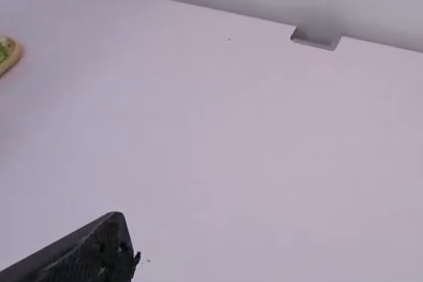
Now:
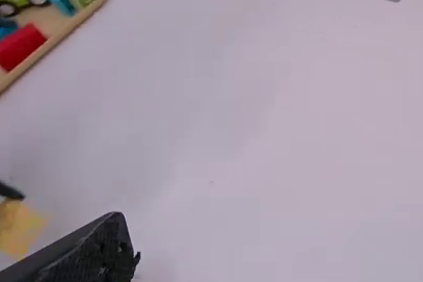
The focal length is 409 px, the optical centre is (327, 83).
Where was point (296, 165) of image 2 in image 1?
[244, 227]
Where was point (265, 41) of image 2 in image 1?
[202, 95]
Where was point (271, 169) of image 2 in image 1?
[218, 233]
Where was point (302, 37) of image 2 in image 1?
[241, 91]
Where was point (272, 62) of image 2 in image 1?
[212, 118]
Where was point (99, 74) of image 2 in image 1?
[13, 142]
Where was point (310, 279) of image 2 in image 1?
out of view
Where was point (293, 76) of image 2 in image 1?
[234, 131]
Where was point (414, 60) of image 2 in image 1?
[353, 109]
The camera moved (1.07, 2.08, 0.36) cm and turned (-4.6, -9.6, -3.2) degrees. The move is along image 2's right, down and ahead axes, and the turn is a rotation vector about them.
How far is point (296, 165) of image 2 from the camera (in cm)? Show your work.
In image 1: (244, 227)
Lens distortion: small
Corrected for the turn = (244, 227) rotated by (4.6, 9.6, 3.2) degrees = (308, 186)
Shift in y = 186 - 165 = 21 px
Pixels from centre = 186 - 83 = 103 px
Depth = (focal length * move down - pixels from centre * move ahead) / shift = (409 * 2.08 - 103 * 0.36) / 21 = (850.72 - 37.08) / 21 = 813.64 / 21 = 38.7 cm
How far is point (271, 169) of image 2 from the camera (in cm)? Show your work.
In image 1: (218, 233)
Lens distortion: small
Corrected for the turn = (218, 233) rotated by (4.6, 9.6, 3.2) degrees = (284, 189)
Shift in y = 189 - 169 = 20 px
Pixels from centre = 189 - 83 = 106 px
Depth = (focal length * move down - pixels from centre * move ahead) / shift = (409 * 2.08 - 106 * 0.36) / 20 = (850.72 - 38.16) / 20 = 812.56 / 20 = 40.6 cm
